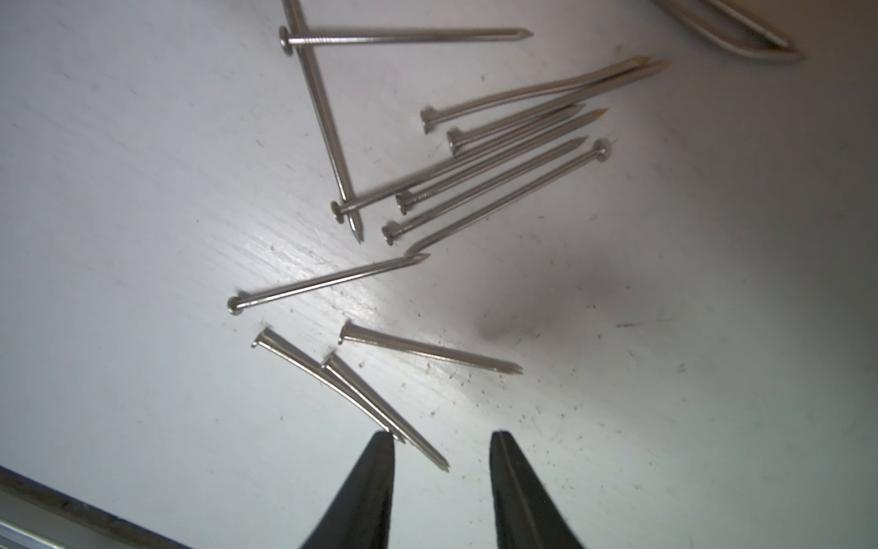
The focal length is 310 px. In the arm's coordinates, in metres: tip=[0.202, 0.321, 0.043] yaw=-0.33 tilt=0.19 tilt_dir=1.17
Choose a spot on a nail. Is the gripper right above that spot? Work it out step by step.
Nail: at (355, 332)
Going straight down, the gripper lands at: (440, 379)
Gap right in the picture ≈ -0.033 m
Gap up in the picture ≈ 0.020 m
Picture right, in the arm's axes = (cos(yaw), sin(yaw)) = (cos(-0.33), sin(-0.33)) = (0.946, -0.324)
Picture up, in the arm's axes = (-sin(yaw), cos(yaw)) = (0.324, 0.946)
Move = gap right × picture right + gap up × picture up = -0.033 × (0.946, -0.324) + 0.020 × (0.324, 0.946) = (-0.025, 0.030) m
Target = tip + move = (0.202, 0.321) + (-0.025, 0.030) = (0.177, 0.351) m
Distance to move = √((-0.025)² + 0.030²) = 0.039 m
Lined up (within 0.02 m)? 0.039 ≥ 0.02, so no
